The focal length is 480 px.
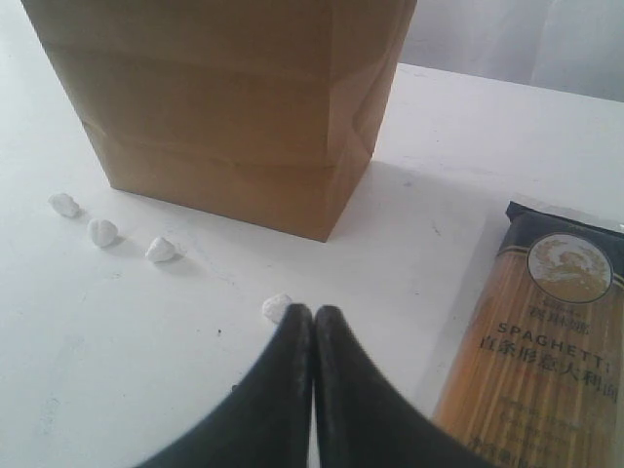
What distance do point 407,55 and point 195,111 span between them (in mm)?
536

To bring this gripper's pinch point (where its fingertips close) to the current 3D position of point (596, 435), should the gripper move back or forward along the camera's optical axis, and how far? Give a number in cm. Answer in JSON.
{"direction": "forward", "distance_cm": 11.5}

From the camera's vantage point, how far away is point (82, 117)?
37.6 centimetres

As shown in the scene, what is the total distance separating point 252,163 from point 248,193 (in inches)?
1.19

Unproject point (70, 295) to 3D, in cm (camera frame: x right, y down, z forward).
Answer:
(-16.7, 5.7, 33.7)

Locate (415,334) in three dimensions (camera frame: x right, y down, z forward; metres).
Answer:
(0.069, 0.080, 0.318)

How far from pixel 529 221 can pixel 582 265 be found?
0.055 meters

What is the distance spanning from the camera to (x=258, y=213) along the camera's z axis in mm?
383

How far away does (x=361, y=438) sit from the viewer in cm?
6.6

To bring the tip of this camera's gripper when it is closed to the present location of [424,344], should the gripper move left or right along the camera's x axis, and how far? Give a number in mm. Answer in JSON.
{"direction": "right", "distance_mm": 74}

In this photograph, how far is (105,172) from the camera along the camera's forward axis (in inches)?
16.75

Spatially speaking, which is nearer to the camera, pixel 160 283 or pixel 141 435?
pixel 141 435

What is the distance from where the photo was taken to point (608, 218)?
1.382ft

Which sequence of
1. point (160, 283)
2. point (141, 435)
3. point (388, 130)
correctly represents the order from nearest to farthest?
point (141, 435)
point (160, 283)
point (388, 130)

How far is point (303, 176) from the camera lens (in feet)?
1.149

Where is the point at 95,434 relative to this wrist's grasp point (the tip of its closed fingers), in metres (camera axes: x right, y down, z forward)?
(-0.116, 0.087, 0.141)

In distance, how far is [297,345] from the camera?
95 mm

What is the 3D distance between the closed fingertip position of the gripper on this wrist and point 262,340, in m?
0.200

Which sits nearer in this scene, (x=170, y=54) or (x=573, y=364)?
(x=573, y=364)

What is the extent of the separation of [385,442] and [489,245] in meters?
0.353

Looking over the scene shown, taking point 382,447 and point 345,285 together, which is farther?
point 345,285

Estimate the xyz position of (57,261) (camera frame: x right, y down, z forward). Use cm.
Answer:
(-19.0, 3.6, 36.3)

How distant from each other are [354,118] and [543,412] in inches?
8.91

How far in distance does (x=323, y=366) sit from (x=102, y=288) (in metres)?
0.294

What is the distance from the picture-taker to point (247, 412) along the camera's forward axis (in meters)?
0.072

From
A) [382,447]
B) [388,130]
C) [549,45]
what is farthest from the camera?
[549,45]

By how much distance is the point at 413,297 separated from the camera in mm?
343
